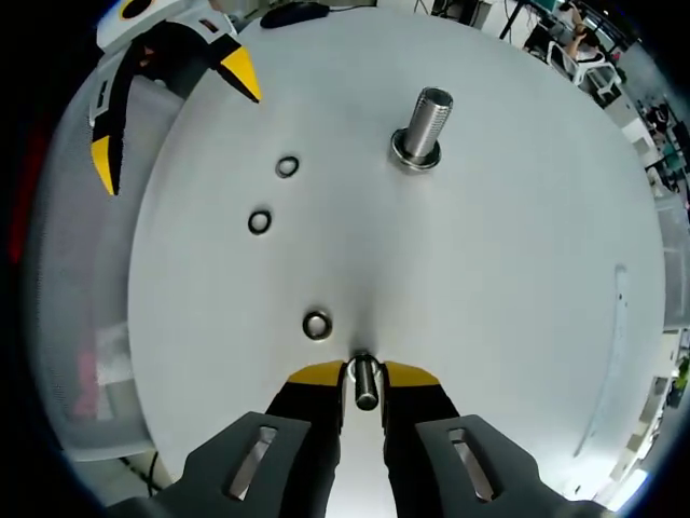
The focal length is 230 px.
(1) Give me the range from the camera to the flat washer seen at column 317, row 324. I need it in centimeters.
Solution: 14.1 cm
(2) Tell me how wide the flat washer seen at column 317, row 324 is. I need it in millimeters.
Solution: 18 mm
